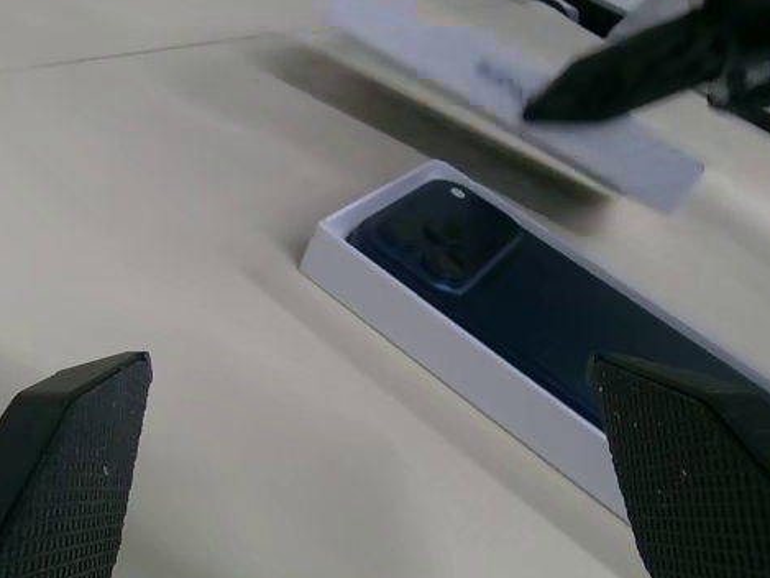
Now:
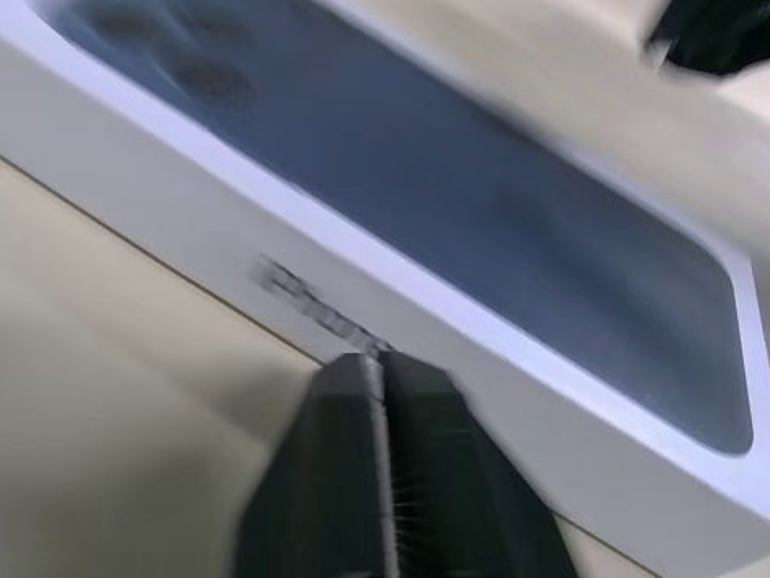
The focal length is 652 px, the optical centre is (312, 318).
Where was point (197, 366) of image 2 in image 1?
[430, 413]
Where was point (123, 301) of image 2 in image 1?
[388, 370]
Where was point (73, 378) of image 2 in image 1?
[363, 409]
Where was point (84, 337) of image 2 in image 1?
[368, 388]
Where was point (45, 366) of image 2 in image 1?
[349, 401]
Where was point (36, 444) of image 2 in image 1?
[347, 441]
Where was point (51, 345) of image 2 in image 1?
[351, 390]
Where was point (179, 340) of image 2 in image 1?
[419, 396]
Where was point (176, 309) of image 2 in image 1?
[417, 378]
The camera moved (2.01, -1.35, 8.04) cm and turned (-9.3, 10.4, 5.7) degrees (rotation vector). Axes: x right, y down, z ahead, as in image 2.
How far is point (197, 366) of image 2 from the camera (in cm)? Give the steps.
Match in image 1: (430, 413)
Lens distortion: small
Corrected for the turn = (430, 413) rotated by (9.3, -10.4, -5.7) degrees = (313, 300)
Disparity in x = 313 − 197 = 116 px
Pixels from centre = 313 − 312 = 1 px
Depth = (focal length × move right − pixels from centre × move ahead) ÷ disparity = (652 × 2.01 − 1 × 8.04) ÷ 116 = (1310.52 − 8.04) ÷ 116 = 1302.48 ÷ 116 = 11.2 cm
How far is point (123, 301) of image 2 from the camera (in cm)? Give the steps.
Match in image 1: (388, 370)
Lens distortion: small
Corrected for the turn = (388, 370) rotated by (9.3, -10.4, -5.7) degrees = (269, 262)
Disparity in x = 269 − 123 = 146 px
Pixels from centre = 269 − 312 = -43 px
Depth = (focal length × move right − pixels from centre × move ahead) ÷ disparity = (652 × 2.01 − (-43) × 8.04) ÷ 146 = (1310.52 − (-345.72)) ÷ 146 = 1656.24 ÷ 146 = 11.3 cm
